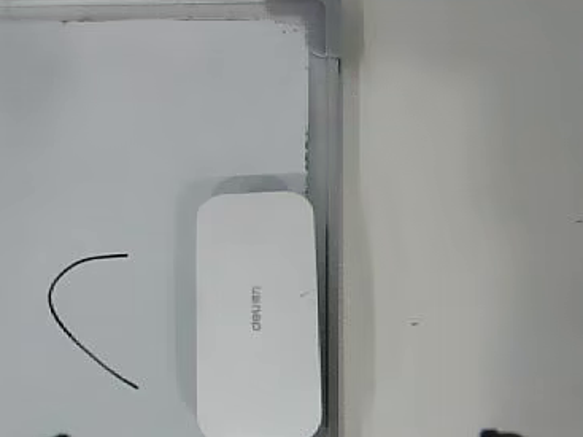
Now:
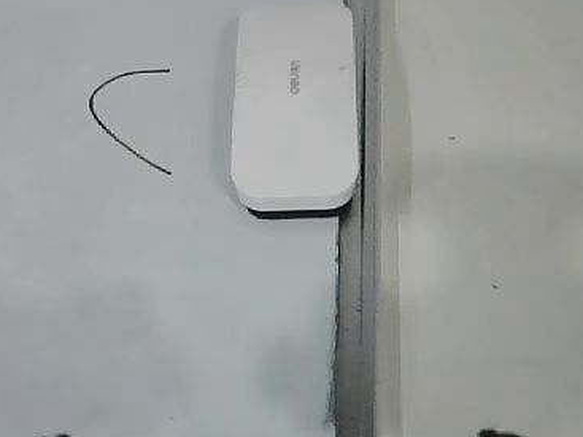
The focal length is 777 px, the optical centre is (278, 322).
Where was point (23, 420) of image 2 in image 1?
out of view
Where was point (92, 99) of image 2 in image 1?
[51, 293]
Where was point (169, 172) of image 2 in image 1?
[135, 386]
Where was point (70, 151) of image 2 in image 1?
[35, 356]
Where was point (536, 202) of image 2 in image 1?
[492, 401]
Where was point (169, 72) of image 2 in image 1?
[128, 257]
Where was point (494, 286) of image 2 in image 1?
out of view
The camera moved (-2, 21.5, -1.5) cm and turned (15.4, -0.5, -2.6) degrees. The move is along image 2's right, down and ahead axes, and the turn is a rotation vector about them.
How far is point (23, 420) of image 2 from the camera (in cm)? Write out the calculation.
Match in image 1: out of view, so can't triangulate
Depth by eye ≈ 34.7 cm
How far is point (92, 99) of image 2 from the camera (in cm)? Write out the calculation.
Match in image 1: (51, 293)
Lens distortion: small
Corrected for the turn = (51, 293) rotated by (-15.4, 0.5, 2.6) degrees = (50, 494)
Parallax in y = 494 − 99 = 395 px
Pixels from centre = 494 − 322 = 172 px
Depth = (focal length × move down − pixels from centre × move ahead) / parallax = (777 × 21.5 − 172 × (-1.5)) / 395 = (16705.5 − (-258)) / 395 = 16963.5 / 395 = 42.9 cm
